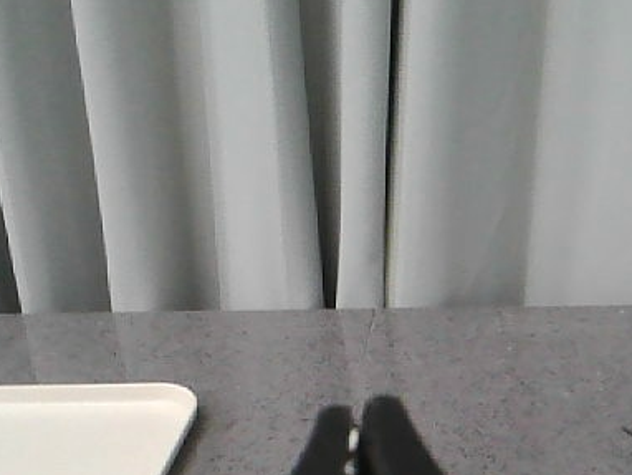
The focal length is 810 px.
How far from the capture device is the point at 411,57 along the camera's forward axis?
616mm

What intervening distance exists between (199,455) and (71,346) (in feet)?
0.697

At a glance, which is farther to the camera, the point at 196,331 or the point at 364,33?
the point at 196,331

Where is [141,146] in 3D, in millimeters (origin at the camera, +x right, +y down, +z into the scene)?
(-144, -75, 681)

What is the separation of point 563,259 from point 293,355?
9.79 inches

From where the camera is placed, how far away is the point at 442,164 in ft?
2.107

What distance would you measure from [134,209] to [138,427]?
0.228 meters

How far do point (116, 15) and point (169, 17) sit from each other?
0.042 metres

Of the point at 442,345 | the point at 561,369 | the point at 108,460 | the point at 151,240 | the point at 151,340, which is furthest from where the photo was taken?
the point at 151,240

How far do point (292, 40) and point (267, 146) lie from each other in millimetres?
84

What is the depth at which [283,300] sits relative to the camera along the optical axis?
0.696 meters

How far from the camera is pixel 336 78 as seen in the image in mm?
646

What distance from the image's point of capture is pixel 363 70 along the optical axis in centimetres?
62.3

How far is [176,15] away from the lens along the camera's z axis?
0.662 metres

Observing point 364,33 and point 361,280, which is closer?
point 364,33

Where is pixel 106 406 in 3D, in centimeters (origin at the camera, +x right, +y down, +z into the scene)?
(-13.8, 11.2, 54.8)

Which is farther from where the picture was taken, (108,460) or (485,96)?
(485,96)

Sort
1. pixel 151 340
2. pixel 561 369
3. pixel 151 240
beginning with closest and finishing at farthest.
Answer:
pixel 561 369
pixel 151 340
pixel 151 240

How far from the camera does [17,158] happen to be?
0.702 m

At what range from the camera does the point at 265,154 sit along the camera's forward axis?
655 millimetres

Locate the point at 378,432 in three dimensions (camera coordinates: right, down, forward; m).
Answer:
(0.008, 0.024, 0.101)

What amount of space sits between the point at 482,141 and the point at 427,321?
152mm

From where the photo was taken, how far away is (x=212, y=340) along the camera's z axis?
645 mm
